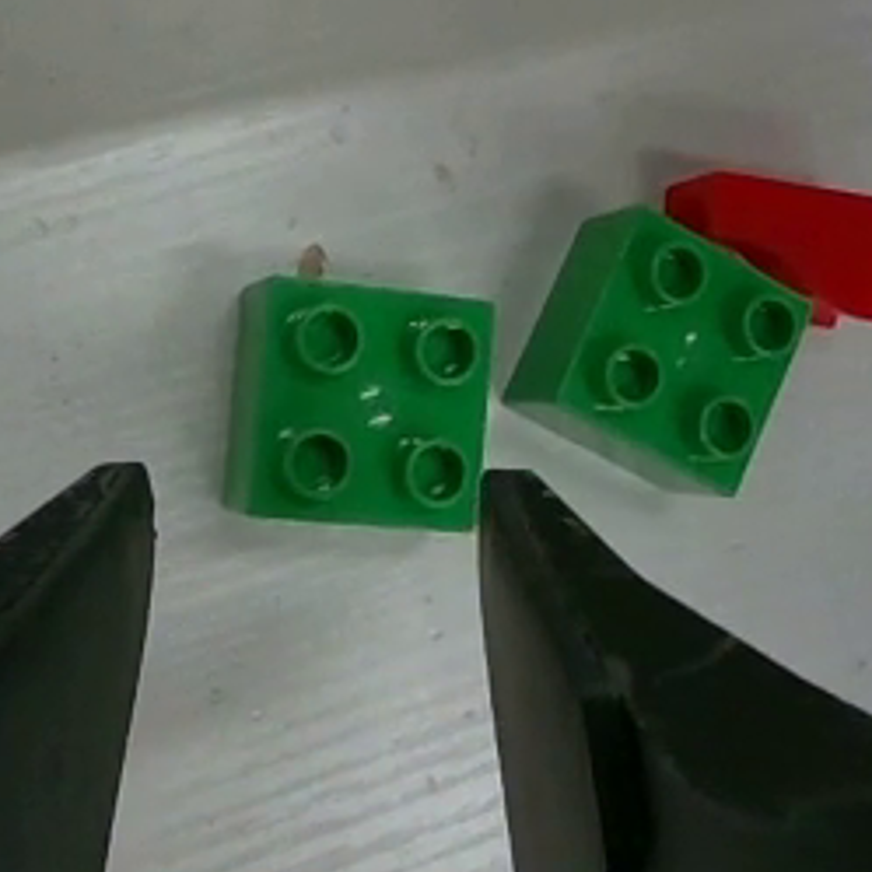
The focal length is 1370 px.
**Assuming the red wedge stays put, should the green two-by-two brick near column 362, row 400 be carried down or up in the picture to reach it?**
up

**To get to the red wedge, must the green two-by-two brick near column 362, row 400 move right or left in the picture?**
right

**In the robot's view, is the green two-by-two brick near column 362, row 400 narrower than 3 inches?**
yes

